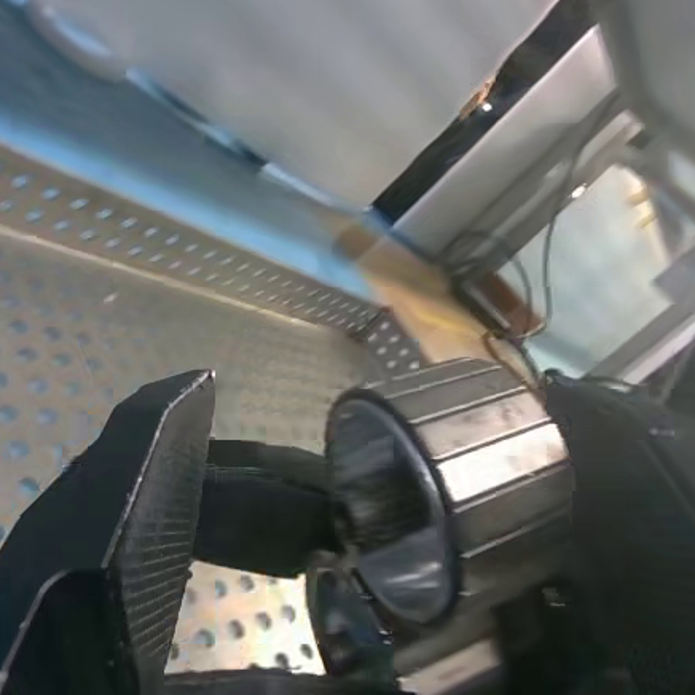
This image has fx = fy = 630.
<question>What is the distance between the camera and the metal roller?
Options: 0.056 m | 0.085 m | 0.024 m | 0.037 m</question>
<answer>0.085 m</answer>
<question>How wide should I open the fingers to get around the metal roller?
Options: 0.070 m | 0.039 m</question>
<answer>0.039 m</answer>
